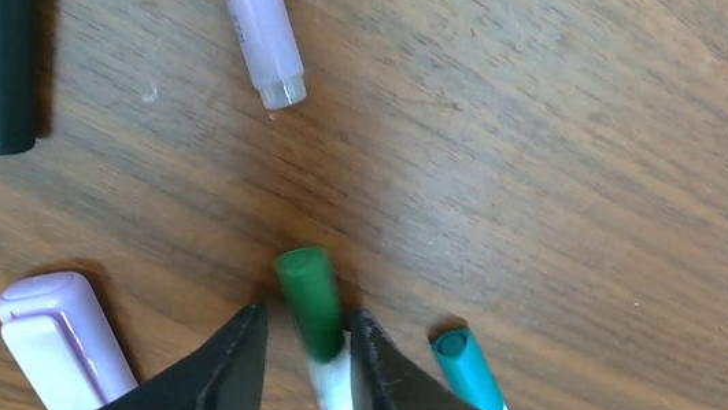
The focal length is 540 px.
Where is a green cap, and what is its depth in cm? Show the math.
Position in the image: (305, 269)
Opposite edges: (293, 312), (338, 295)
Size in pixels = sqrt((338 - 293)^2 + (312 - 295)^2) = 48 px
Actual size ≈ 1.3 cm
Distance from the camera = focal length * actual size / size in pixels = 540 * 1.3 / 48 = 14.6 cm
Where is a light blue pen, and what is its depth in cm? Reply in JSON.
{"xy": [462, 364], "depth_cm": 14.9}
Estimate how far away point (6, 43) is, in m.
0.105
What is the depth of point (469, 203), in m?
0.138
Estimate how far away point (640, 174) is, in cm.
13.6
